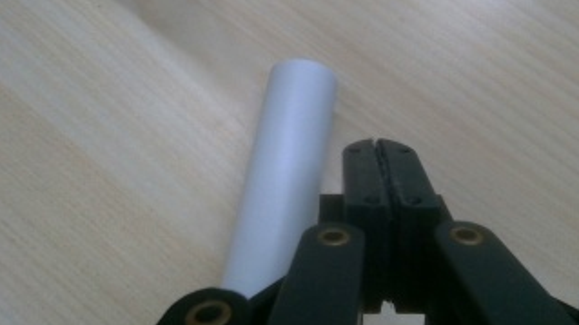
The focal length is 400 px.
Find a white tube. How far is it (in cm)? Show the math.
Position in the image: (282, 189)
Opposite edges: (247, 171), (317, 187)
Size in the image = √((317 − 247)² + (187 − 171)²) = 72 px
Real size ≈ 2.6 cm
Distance from the camera = focal length × real size ÷ size in the image = 400 × 2.6 ÷ 72 = 14.4 cm
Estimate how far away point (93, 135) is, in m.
0.142
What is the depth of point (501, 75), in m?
0.179
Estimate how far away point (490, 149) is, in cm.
16.4
